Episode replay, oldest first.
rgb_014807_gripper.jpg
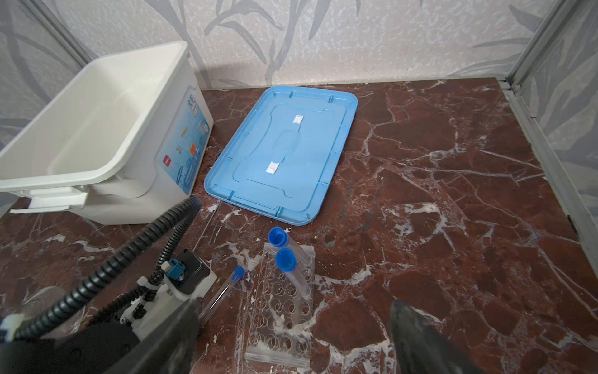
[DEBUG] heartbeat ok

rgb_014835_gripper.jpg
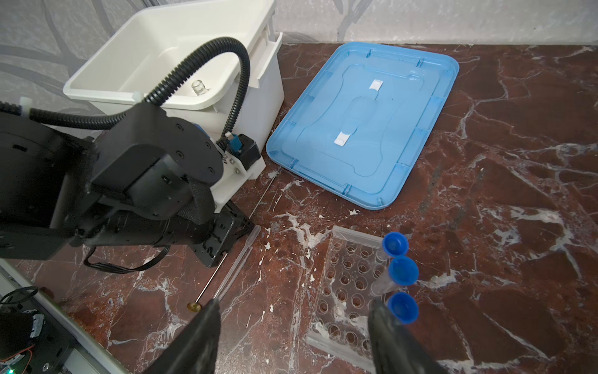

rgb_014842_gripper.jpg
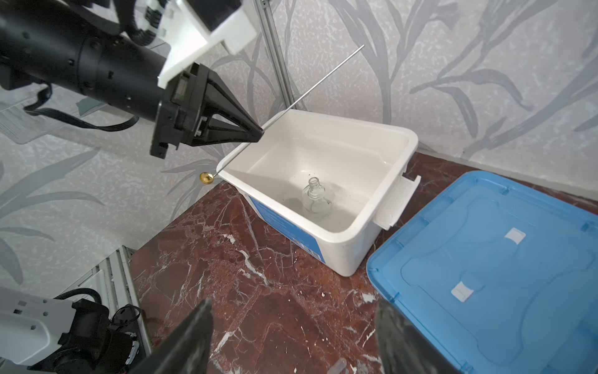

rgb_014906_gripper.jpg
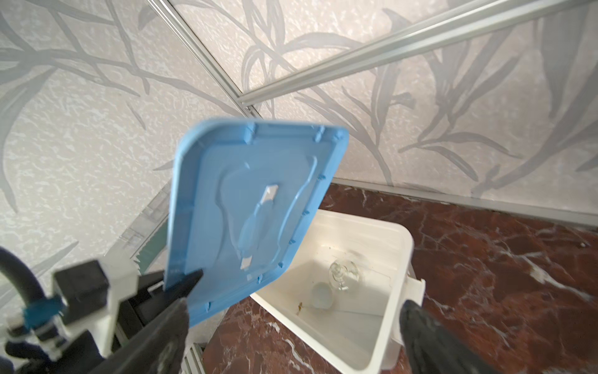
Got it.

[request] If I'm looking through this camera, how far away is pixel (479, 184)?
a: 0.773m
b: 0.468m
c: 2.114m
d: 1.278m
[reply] b
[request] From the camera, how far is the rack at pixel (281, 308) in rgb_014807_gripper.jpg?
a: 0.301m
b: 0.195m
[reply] a
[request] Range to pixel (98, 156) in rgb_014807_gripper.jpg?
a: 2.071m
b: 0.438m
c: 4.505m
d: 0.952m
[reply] b
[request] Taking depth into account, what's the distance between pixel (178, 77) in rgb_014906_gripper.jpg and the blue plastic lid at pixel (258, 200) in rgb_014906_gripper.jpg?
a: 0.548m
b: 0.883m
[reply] a
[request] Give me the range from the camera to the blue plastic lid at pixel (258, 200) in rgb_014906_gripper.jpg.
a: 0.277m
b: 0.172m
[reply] a
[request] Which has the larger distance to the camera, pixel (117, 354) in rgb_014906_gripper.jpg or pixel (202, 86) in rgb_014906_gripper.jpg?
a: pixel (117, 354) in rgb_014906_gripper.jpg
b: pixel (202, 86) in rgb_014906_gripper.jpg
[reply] b
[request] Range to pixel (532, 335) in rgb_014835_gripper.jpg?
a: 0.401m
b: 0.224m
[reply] b
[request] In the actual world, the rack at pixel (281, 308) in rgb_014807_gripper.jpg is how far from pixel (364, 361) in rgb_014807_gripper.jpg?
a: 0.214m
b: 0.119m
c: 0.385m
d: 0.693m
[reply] b
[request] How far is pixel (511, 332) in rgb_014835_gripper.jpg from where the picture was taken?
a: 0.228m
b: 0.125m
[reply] a
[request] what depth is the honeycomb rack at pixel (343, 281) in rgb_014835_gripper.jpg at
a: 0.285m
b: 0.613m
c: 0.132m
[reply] a
